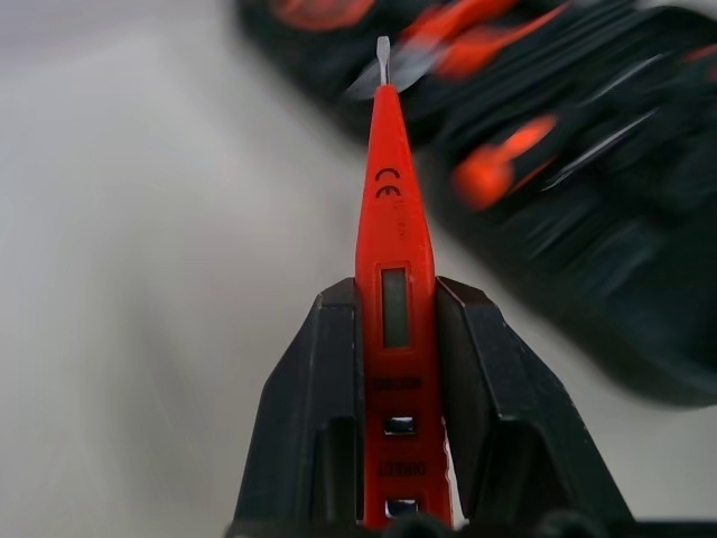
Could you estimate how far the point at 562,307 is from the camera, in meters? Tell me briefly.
Seen from the camera, the point at 562,307 lies at a depth of 0.149 meters.
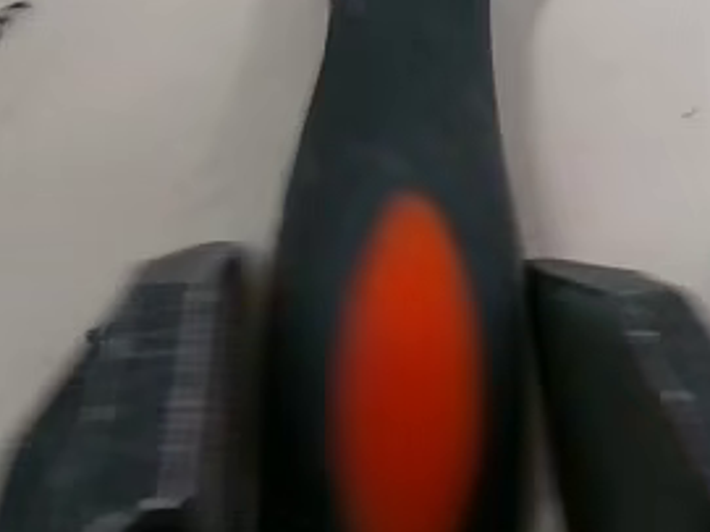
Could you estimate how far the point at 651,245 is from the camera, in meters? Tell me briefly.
Seen from the camera, the point at 651,245 lies at a depth of 0.107 meters.
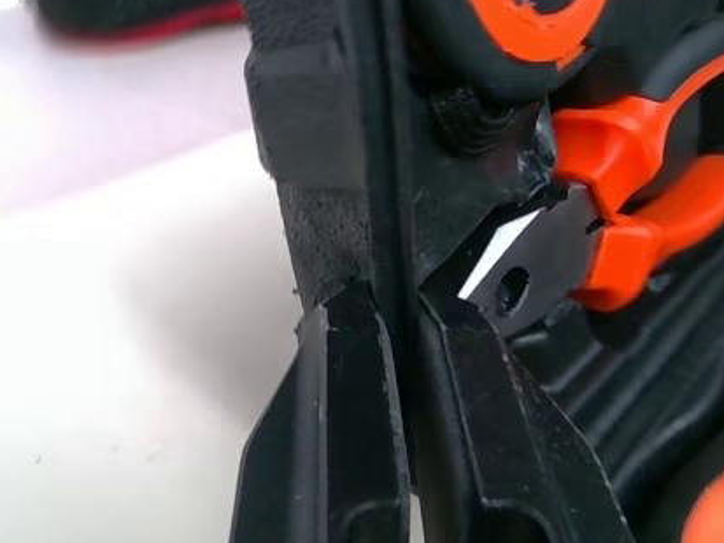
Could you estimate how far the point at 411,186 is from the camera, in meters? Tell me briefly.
Seen from the camera, the point at 411,186 lies at a depth of 0.087 meters.
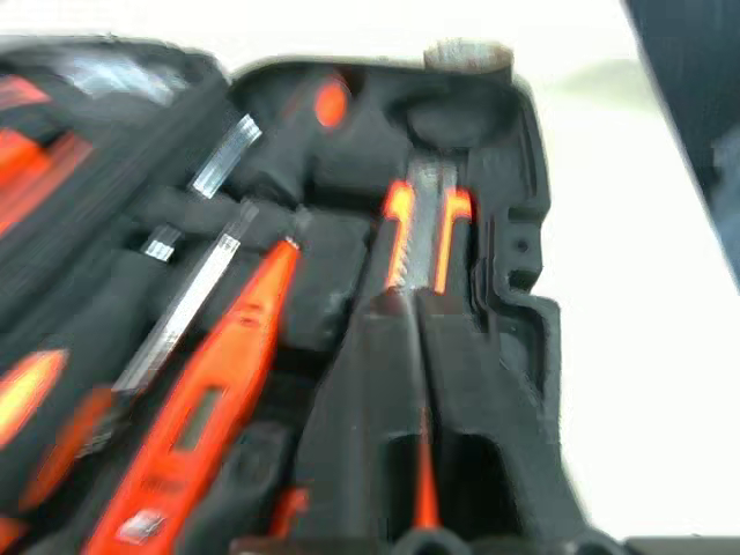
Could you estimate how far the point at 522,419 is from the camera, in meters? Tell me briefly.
Seen from the camera, the point at 522,419 lies at a depth of 0.060 meters.
